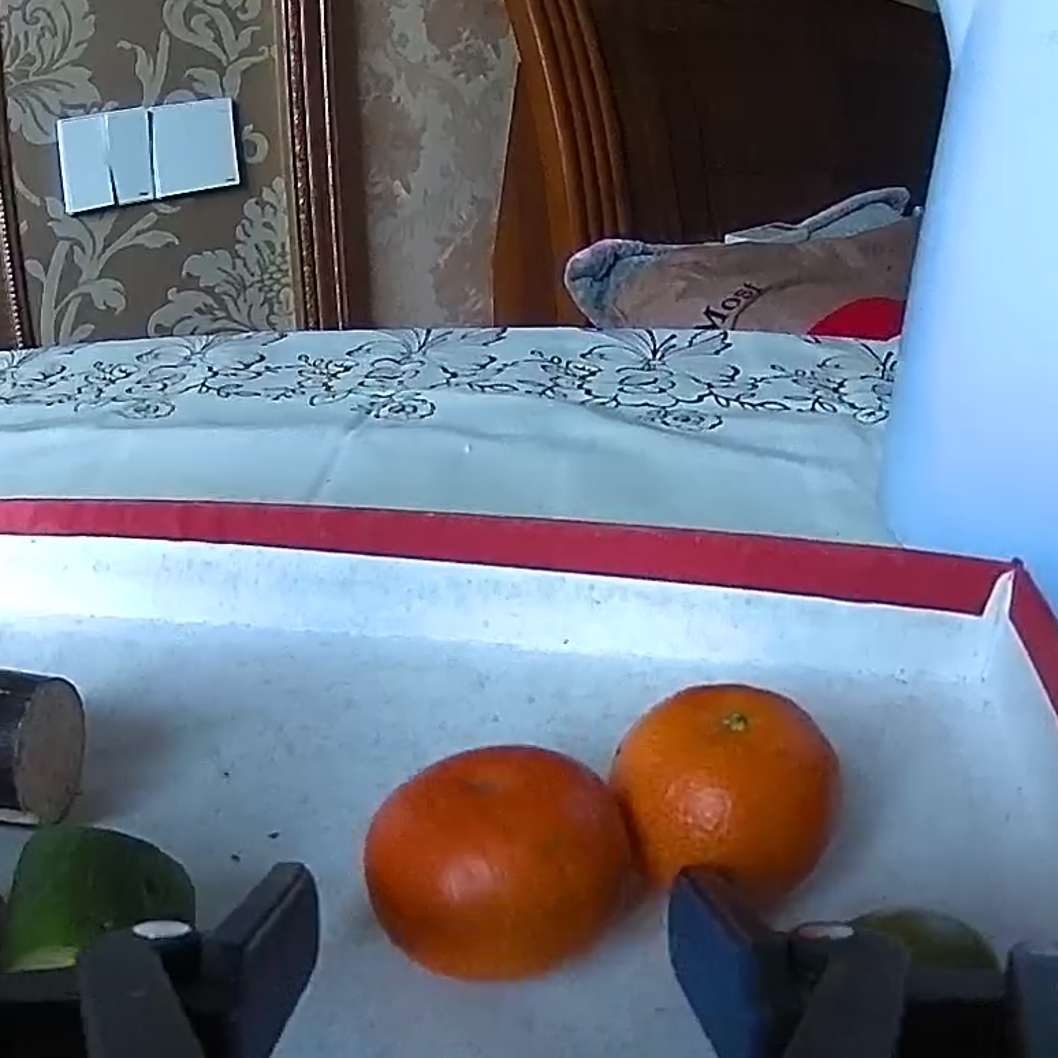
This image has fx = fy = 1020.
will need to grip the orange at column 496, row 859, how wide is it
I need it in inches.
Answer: Approx. 1.7 inches.
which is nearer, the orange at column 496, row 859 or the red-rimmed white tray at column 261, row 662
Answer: The orange.
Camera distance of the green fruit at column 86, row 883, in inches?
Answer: Approx. 5.9 inches.
